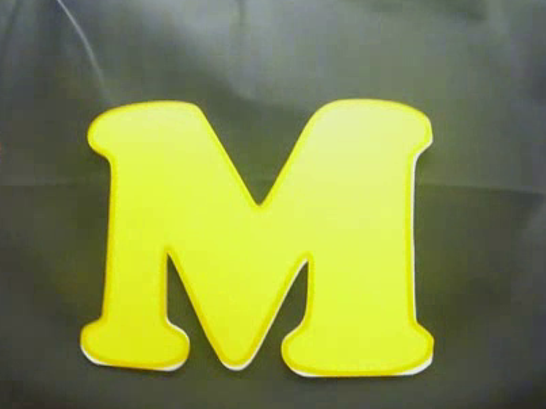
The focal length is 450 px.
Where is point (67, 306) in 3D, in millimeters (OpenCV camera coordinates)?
(-208, 115, 390)

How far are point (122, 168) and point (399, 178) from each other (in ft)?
0.91

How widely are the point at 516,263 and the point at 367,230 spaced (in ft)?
0.56

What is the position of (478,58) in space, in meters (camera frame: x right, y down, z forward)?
(0.260, -0.213, 0.473)

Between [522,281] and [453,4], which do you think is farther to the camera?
[453,4]

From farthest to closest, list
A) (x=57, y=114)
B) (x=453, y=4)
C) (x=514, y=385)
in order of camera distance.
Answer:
(x=453, y=4), (x=57, y=114), (x=514, y=385)

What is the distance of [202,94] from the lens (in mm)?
446

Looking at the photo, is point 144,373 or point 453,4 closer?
point 144,373

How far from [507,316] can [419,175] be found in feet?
0.62

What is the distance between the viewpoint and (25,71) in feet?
1.53

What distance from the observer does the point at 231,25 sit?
0.48 metres

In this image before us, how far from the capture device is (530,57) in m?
0.48

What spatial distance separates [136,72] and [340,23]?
0.25 m

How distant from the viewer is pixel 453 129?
437mm

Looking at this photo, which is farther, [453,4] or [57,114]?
[453,4]

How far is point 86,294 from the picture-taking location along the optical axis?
392 mm

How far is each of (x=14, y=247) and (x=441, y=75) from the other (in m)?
0.53

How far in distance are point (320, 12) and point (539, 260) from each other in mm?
411

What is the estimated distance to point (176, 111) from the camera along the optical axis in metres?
0.44

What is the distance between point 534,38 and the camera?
491mm

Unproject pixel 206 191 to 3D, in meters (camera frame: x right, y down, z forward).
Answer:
(-0.064, -0.015, 0.413)

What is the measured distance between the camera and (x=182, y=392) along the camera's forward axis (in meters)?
0.37

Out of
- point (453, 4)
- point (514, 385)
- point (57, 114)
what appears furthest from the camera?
point (453, 4)
